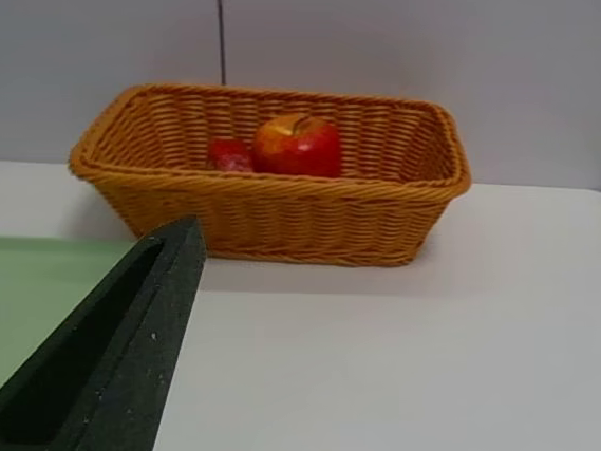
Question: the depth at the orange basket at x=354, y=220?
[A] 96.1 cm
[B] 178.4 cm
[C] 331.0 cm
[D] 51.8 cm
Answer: D

